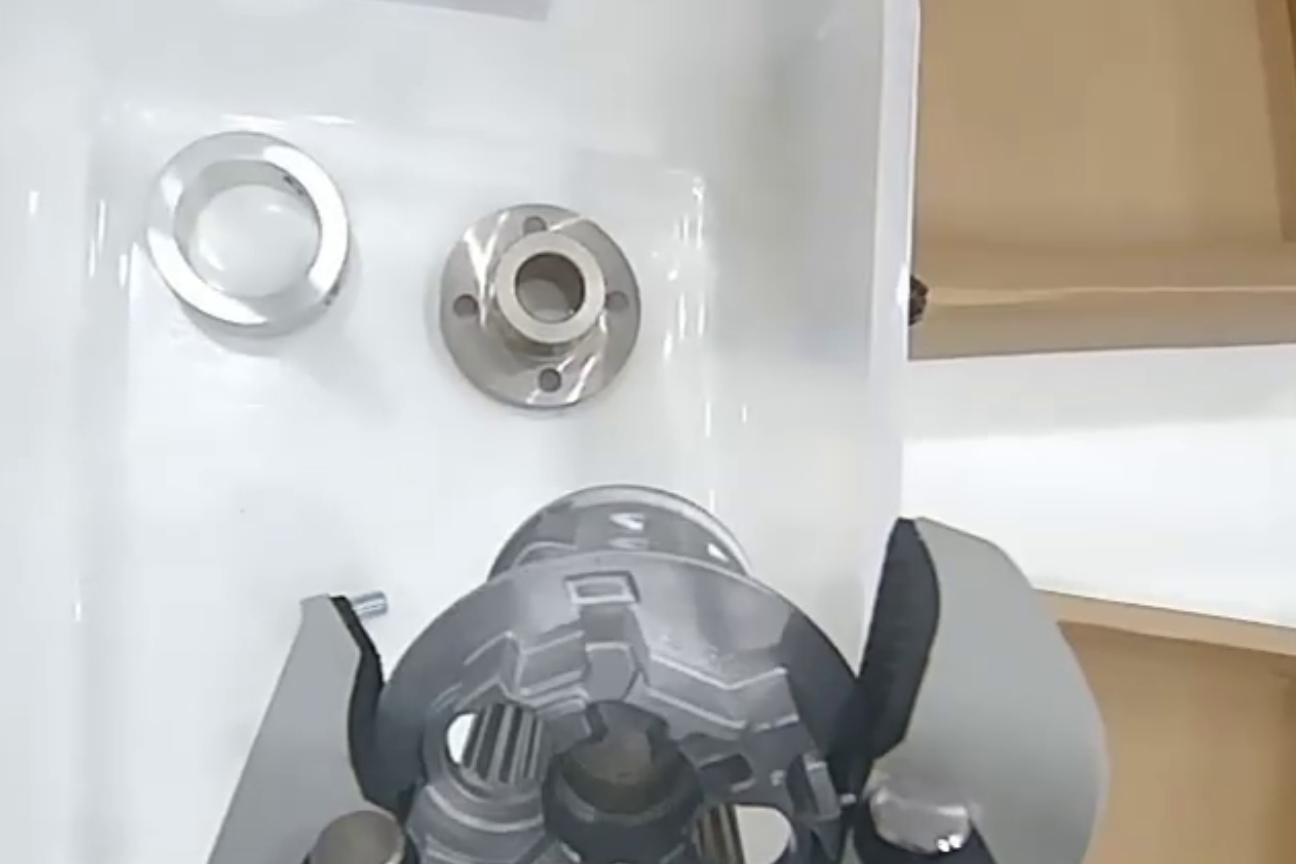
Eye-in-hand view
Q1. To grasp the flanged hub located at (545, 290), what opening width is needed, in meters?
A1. 0.057 metres.

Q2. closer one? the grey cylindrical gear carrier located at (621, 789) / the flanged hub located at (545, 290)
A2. The grey cylindrical gear carrier.

